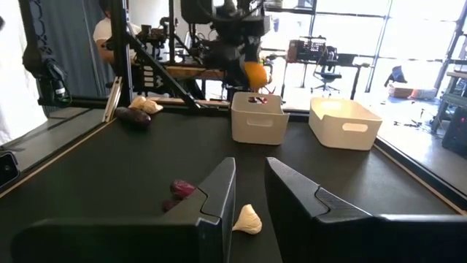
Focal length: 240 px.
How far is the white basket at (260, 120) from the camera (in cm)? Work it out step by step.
True size ≈ 12.6 cm
Edge pixels: (232, 116), (287, 121)
Apparent size = √((287 - 232)² + (121 - 116)²) = 55 px
Distance = focal length × true size / apparent size = 240 × 12.6 / 55 = 55.0 cm
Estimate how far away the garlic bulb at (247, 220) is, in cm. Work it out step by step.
True size ≈ 3.0 cm
Edge pixels: (239, 216), (261, 227)
Apparent size = √((261 - 239)² + (227 - 216)²) = 25 px
Distance = focal length × true size / apparent size = 240 × 3.0 / 25 = 28.8 cm
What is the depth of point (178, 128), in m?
0.65
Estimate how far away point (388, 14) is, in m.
3.21
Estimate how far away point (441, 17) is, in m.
3.16
